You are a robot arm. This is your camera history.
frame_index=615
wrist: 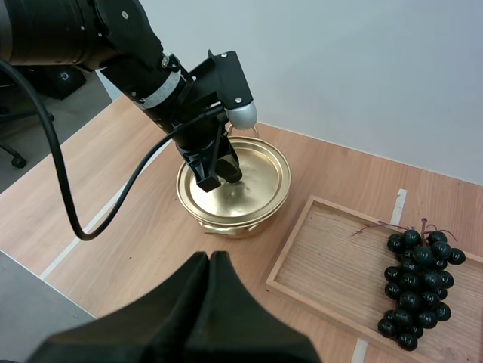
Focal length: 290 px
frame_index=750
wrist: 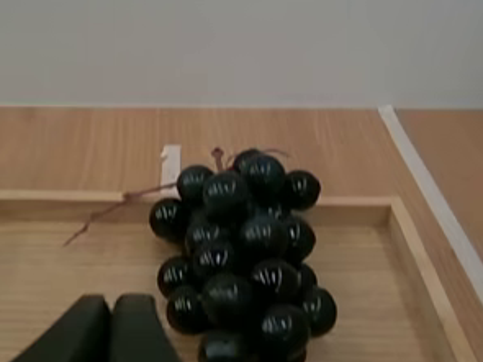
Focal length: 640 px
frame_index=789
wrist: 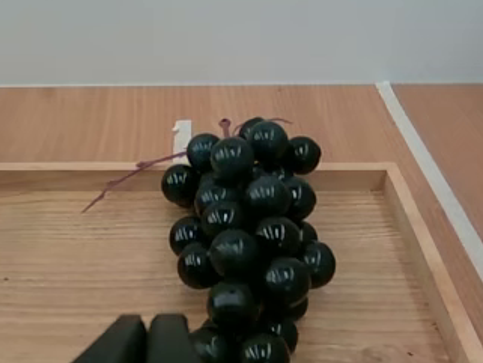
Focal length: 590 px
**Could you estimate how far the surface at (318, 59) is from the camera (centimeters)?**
roughly 47.3 cm

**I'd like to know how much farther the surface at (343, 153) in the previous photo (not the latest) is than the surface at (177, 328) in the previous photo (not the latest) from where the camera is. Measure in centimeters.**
roughly 18.2 cm

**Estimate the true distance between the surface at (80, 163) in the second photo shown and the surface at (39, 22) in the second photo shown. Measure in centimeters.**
roughly 11.1 cm

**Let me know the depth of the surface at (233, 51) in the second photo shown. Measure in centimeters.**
roughly 46.5 cm

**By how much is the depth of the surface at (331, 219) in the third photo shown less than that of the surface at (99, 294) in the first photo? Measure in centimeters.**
8.8 cm

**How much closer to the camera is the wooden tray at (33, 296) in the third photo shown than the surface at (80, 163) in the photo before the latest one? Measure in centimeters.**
14.0 cm

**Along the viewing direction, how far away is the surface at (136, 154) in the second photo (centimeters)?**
roughly 42.9 cm

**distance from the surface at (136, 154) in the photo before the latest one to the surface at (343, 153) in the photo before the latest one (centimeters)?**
roughly 14.1 cm

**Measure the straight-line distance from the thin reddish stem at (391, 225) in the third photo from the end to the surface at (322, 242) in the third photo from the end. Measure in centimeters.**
roughly 10.1 cm

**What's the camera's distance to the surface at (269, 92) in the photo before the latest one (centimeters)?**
roughly 48.6 cm

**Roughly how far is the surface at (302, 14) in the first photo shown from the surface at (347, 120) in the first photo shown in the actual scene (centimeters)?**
roughly 18.8 cm

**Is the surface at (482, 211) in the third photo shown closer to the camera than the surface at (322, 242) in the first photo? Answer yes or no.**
yes

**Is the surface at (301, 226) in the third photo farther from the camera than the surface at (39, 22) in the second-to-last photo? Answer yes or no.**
no

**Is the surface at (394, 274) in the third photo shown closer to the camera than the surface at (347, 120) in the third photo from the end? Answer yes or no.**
yes

